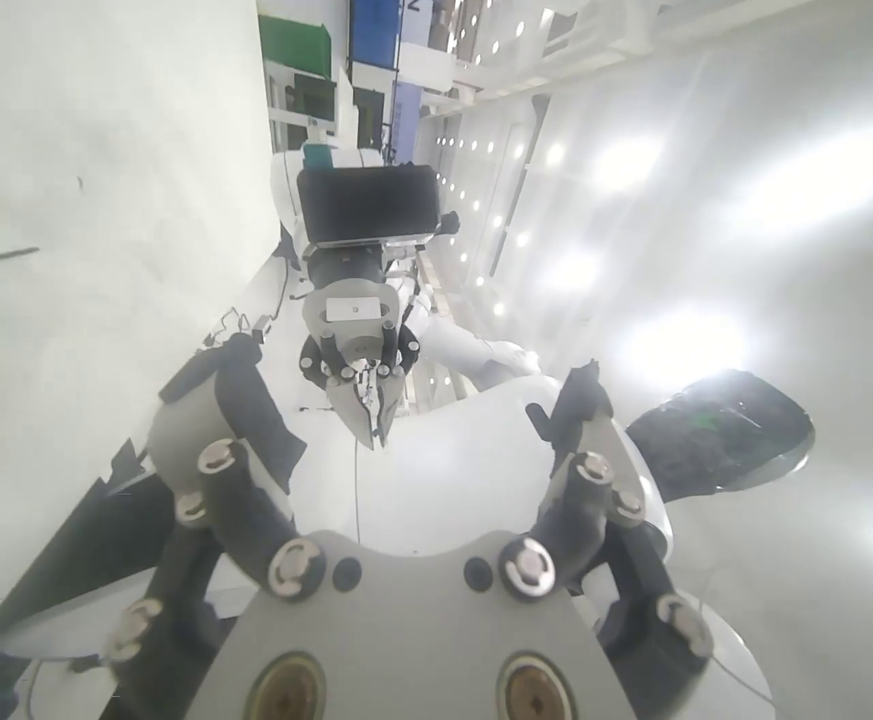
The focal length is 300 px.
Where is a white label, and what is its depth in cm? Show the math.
Location: (337, 308)
Edge pixels: (325, 310), (380, 309)
Size in pixels = sqrt((380 - 325)**2 + (310 - 309)**2) = 55 px
Actual size ~ 4.0 cm
Depth = focal length * actual size / size in pixels = 300 * 4.0 / 55 = 21.8 cm
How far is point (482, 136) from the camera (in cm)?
609.9
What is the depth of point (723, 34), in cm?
343.4
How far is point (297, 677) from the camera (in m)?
0.047
